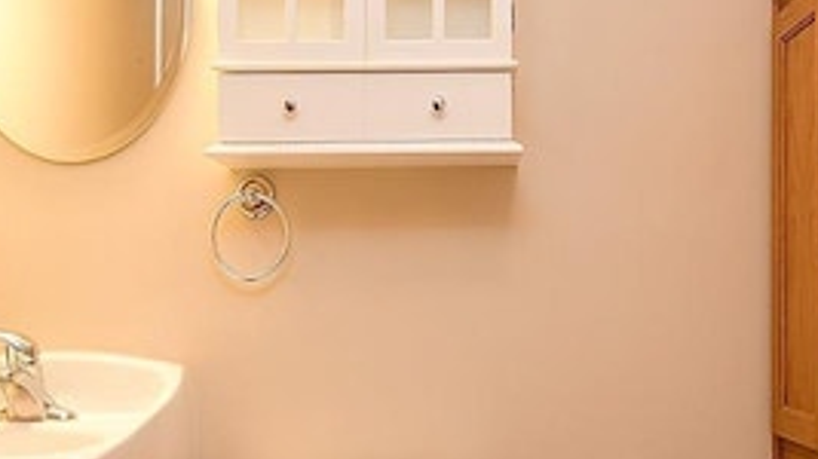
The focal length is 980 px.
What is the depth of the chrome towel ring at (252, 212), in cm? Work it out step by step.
Edges: (249, 172), (249, 288)
Physical size ~ 20.2 cm
Size in pixels = 288 - 172 = 116 px
Depth = focal length * physical size / size in pixels = 980 * 20.2 / 116 = 170.7 cm
